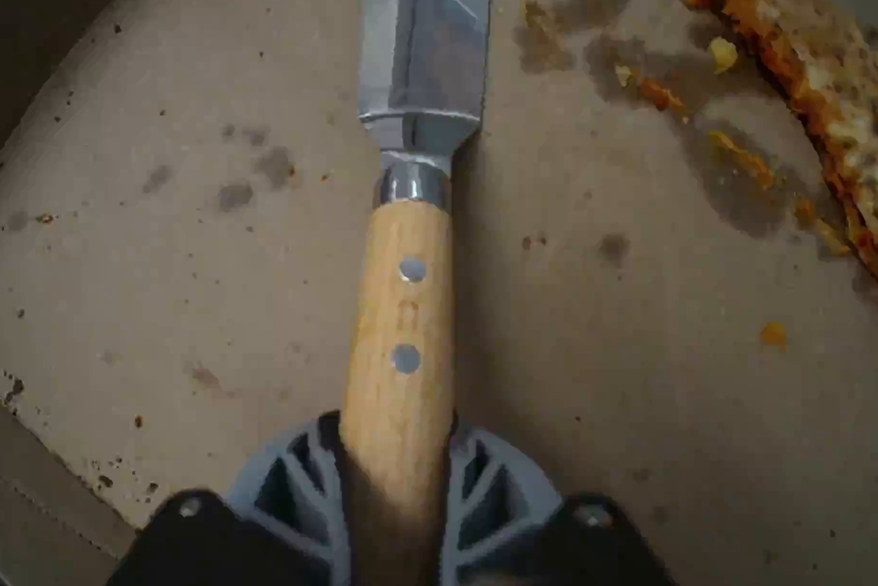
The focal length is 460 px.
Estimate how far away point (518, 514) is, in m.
0.080
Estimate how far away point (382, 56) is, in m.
0.149
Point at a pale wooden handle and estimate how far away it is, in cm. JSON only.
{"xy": [397, 413], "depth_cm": 9.3}
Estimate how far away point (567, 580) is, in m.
0.061
